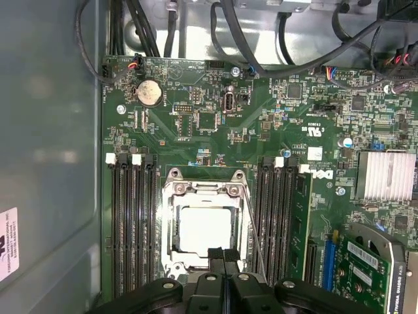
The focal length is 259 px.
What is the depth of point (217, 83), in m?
0.222
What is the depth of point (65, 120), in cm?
16.3
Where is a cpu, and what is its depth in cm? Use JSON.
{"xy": [206, 228], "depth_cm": 22.4}
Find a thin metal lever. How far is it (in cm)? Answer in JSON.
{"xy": [255, 228], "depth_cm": 23.0}
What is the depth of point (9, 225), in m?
0.117
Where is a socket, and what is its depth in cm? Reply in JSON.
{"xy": [172, 190], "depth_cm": 22.3}
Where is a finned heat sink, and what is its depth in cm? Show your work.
Location: (386, 173)
Edges: (358, 176), (413, 177)
Span in pixels = sqrt((413 - 358)^2 + (177 - 176)^2) = 55 px
Actual span ≈ 4.8 cm
Distance = focal length * actual span / span in pixels = 259 * 4.8 / 55 = 22.6 cm
